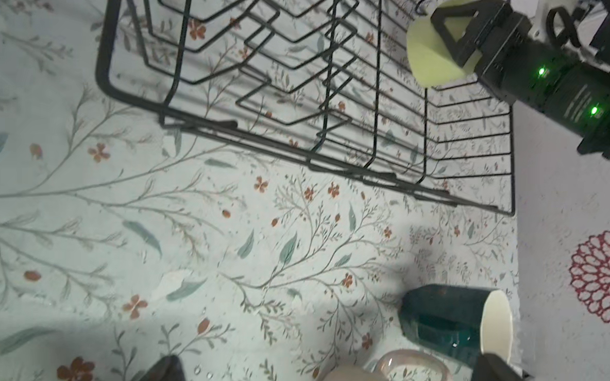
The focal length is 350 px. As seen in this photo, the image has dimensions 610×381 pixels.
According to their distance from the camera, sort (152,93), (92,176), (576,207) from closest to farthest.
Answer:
(92,176) → (152,93) → (576,207)

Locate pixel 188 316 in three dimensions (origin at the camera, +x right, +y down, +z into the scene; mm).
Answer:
(-89, 91, 281)

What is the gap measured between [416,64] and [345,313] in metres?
0.301

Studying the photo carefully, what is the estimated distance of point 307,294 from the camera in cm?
35.3

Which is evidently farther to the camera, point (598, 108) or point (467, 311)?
point (467, 311)

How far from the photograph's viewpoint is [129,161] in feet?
0.859

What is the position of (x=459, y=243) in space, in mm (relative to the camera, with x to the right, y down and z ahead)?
(253, 81, 550)

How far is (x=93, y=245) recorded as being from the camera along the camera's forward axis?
24.5 centimetres

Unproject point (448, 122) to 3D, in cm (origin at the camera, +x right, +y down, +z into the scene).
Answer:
(23.7, -10.6, 55.0)

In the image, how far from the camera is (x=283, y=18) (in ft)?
1.168

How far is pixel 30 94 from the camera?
22.9 cm

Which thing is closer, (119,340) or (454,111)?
(119,340)

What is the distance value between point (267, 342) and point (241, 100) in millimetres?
207

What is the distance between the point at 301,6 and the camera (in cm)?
37.1

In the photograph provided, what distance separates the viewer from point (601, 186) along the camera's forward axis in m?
0.650

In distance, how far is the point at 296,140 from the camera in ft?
1.166

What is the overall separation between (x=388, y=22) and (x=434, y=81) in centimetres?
10.7

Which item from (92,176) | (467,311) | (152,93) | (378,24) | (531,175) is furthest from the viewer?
(531,175)

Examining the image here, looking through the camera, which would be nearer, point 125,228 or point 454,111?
point 125,228

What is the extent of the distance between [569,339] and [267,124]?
0.741m

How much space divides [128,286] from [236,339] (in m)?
0.098

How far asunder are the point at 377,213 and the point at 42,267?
1.051 feet

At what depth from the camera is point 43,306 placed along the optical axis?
228 millimetres
